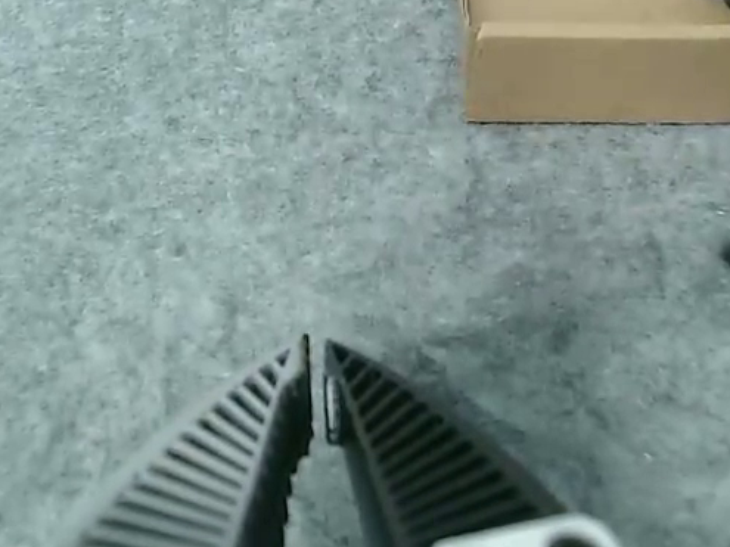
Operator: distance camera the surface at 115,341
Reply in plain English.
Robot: Looks like 19 centimetres.
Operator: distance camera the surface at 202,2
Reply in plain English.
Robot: Looks like 25 centimetres.
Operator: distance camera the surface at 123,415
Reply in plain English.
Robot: Looks like 18 centimetres.
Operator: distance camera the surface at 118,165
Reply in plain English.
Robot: Looks like 21 centimetres.
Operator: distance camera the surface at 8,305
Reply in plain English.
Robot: Looks like 19 centimetres.
